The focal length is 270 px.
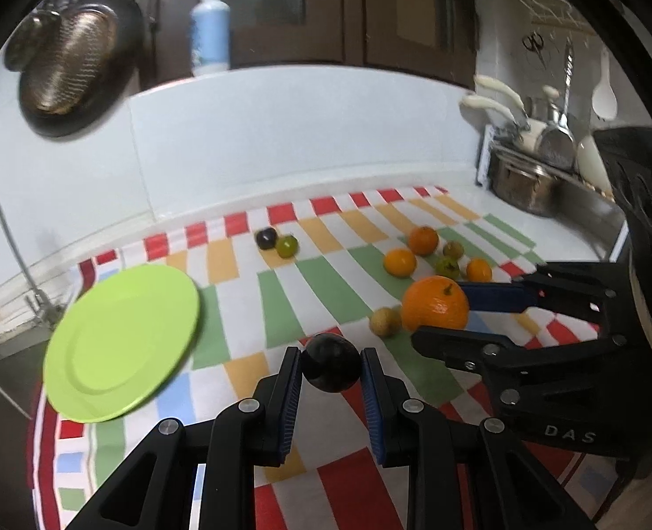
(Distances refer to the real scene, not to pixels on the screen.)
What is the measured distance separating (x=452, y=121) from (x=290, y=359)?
2.033ft

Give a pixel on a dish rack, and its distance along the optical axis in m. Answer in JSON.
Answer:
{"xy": [485, 156], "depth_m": 0.550}

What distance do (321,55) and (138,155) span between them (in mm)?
356

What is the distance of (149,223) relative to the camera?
361 millimetres

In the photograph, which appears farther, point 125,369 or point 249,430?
point 125,369

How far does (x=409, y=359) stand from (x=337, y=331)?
0.227ft

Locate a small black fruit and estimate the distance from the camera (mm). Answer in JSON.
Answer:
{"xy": [331, 362], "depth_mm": 107}

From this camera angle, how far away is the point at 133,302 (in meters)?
0.265

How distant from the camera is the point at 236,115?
346 mm

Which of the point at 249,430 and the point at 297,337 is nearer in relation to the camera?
the point at 249,430

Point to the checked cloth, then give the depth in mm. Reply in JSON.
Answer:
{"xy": [290, 305], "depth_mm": 269}

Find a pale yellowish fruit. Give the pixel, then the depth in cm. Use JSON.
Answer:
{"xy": [385, 321], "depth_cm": 22.3}

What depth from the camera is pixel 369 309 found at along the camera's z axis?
10.25 inches

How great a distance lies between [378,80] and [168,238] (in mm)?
441

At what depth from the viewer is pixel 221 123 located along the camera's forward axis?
0.342 metres

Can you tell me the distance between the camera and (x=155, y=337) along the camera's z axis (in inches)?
8.83

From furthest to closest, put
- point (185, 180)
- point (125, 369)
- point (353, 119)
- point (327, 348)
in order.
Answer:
1. point (353, 119)
2. point (185, 180)
3. point (125, 369)
4. point (327, 348)

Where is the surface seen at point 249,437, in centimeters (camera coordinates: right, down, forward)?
(-2.2, 4.9, 6.4)

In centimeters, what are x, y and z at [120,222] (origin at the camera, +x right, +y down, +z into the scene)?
(-33.0, -7.6, 34.1)

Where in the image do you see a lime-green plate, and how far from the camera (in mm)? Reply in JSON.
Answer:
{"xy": [122, 342], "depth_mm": 217}

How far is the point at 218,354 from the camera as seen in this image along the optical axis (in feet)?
0.713

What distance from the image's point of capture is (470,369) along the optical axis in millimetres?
104
